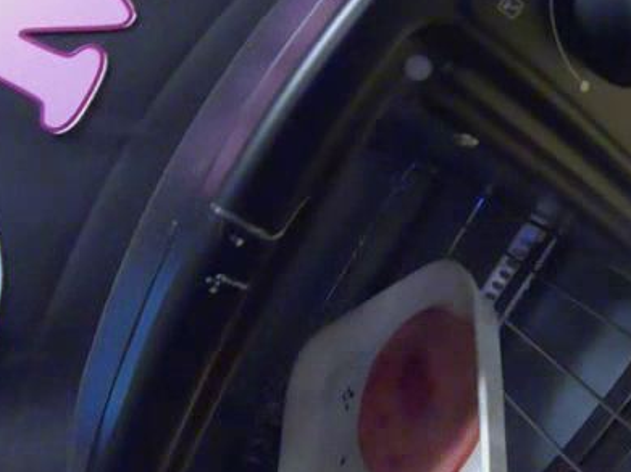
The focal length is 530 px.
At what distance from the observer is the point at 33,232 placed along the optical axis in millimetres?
601

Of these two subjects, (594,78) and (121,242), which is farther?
(121,242)

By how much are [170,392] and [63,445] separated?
28.24 inches

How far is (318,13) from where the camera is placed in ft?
0.311

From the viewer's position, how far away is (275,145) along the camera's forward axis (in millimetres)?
90

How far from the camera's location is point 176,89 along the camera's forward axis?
0.603m

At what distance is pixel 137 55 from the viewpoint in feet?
1.902

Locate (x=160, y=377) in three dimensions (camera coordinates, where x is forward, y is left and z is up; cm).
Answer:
(10.2, 3.3, -3.1)

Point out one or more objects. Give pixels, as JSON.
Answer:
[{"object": "wire rack", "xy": [599, 390]}, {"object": "small white tray", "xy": [326, 440]}]

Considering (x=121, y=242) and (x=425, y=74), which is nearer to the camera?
(x=425, y=74)

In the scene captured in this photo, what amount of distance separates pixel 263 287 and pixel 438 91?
2.12 inches

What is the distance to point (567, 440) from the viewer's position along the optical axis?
0.171 m

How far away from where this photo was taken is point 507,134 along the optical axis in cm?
10.5

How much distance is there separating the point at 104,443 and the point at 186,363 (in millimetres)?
36

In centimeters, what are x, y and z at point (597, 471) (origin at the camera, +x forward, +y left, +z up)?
(15.2, -9.7, -9.8)

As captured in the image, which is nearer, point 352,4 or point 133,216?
point 352,4

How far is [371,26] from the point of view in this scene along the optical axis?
8.4 cm
